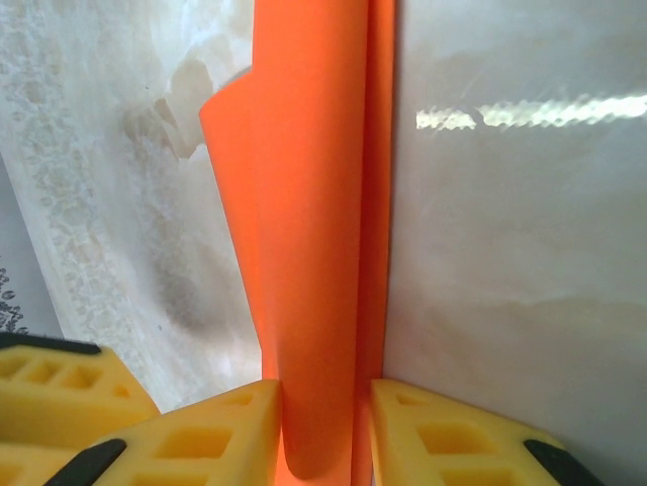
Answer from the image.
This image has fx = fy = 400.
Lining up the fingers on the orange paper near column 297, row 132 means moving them 0.5cm left and 6.1cm up.
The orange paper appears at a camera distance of 6.8cm.
